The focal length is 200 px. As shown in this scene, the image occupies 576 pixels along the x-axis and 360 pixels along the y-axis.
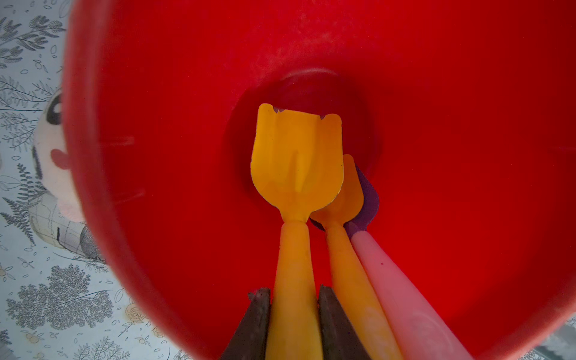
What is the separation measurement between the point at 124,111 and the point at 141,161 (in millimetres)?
18

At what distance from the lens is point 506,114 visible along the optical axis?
0.372 feet

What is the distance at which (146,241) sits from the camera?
0.078m

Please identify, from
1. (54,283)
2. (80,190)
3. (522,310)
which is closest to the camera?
(80,190)

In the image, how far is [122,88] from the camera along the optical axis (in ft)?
0.233

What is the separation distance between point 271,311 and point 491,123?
15.6 centimetres

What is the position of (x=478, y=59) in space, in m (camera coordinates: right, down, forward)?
(0.107, -0.065, 0.115)

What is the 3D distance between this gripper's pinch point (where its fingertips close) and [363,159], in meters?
0.134

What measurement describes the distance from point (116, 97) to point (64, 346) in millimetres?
402

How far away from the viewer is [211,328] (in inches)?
3.31

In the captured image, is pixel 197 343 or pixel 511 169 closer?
pixel 197 343

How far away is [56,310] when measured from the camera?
264mm

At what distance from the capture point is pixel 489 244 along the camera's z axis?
0.114 metres

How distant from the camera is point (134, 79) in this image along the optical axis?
0.074 metres

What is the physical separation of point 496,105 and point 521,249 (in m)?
0.074

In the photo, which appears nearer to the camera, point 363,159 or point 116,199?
point 116,199

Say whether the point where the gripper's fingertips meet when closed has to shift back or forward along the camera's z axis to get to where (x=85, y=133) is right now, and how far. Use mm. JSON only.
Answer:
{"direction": "back", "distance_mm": 32}

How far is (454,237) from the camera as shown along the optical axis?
0.423 feet

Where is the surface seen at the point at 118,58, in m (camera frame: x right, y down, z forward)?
(-0.057, -0.038, 0.067)

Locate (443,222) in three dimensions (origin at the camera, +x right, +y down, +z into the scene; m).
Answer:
(0.103, 0.026, 0.137)

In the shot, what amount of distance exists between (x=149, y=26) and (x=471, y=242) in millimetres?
186

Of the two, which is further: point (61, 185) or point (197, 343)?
point (61, 185)

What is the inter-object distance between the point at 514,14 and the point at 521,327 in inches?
5.23

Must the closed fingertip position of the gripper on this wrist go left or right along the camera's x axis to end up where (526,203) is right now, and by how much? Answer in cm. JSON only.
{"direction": "right", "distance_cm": 12.4}

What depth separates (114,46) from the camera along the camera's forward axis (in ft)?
0.212

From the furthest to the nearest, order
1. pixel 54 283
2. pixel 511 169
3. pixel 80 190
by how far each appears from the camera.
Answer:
pixel 54 283, pixel 511 169, pixel 80 190

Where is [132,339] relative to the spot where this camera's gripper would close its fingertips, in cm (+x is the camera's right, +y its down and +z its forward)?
(-22.1, 15.6, 18.4)
